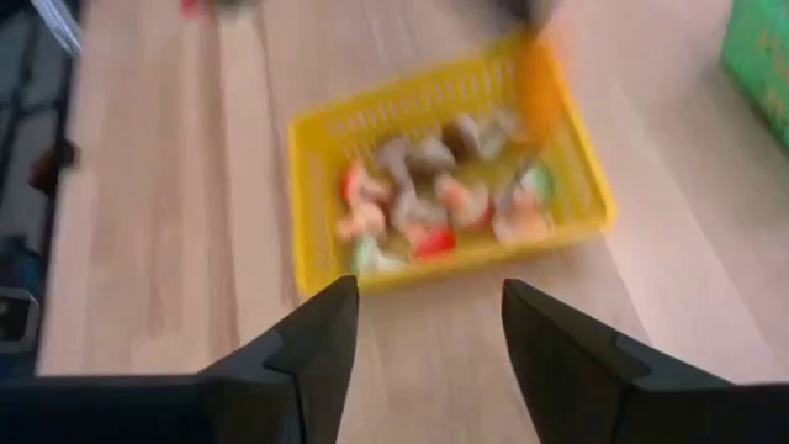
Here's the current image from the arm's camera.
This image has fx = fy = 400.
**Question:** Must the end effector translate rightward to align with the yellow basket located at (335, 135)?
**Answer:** No

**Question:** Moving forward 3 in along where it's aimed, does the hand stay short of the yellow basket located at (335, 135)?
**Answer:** Yes

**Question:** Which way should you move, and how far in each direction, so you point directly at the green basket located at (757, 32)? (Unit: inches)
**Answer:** 6.4 in right; 3.0 in up

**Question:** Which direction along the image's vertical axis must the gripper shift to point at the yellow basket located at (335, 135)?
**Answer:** Up

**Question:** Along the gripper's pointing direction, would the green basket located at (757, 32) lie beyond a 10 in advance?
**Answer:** No

